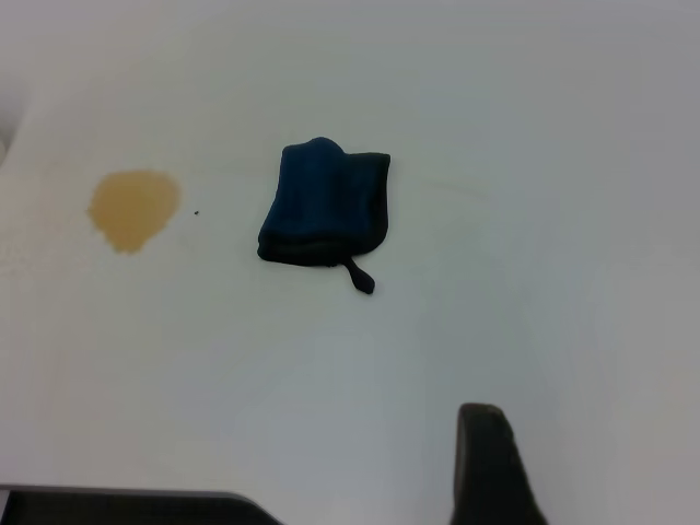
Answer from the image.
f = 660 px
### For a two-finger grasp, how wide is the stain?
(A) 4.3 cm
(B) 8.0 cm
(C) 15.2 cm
B

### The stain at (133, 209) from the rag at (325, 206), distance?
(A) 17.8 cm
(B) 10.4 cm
A

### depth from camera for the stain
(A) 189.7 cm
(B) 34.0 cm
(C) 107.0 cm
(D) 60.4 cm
D

